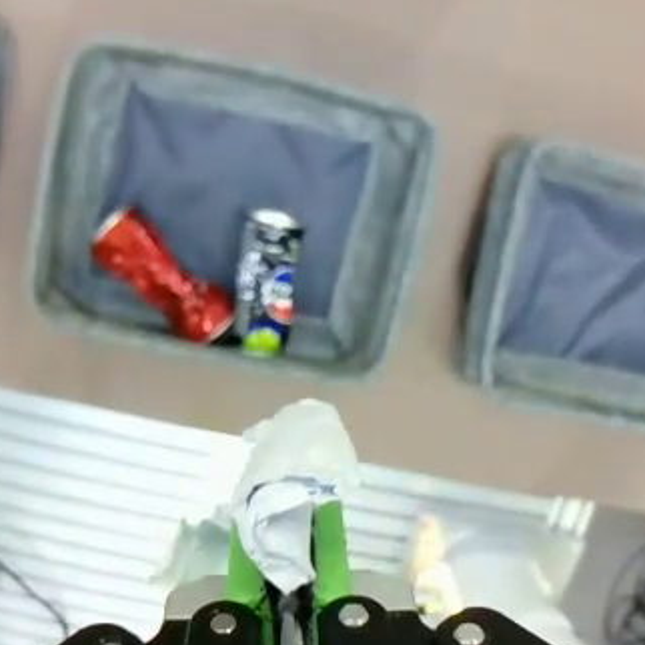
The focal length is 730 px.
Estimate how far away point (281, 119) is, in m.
0.586
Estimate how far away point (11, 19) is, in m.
0.552
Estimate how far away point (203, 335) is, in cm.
58.1
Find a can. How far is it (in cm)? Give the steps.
Pixel: (271, 233)
Edges: (258, 353), (275, 209)
Apparent size = √((275 - 258)² + (353 - 209)²) = 145 px
Real size ≈ 11.4 cm
Depth = focal length × real size / apparent size = 730 × 11.4 / 145 = 57.4 cm
